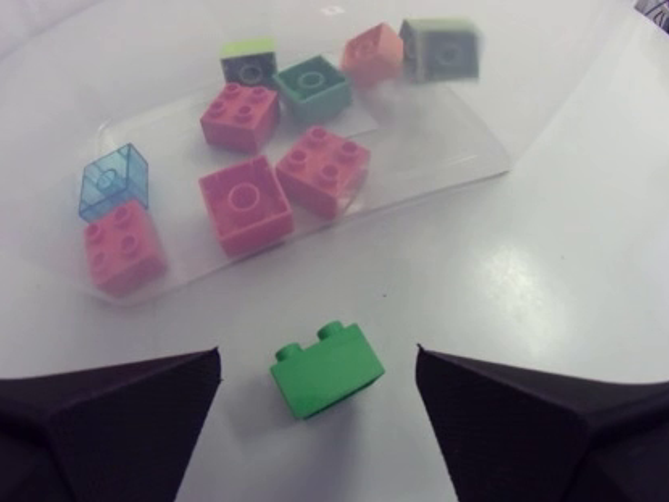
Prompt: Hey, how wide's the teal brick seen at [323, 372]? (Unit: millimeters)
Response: 19

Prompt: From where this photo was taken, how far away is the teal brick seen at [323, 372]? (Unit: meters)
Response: 0.110

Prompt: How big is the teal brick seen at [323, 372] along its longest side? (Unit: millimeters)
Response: 31

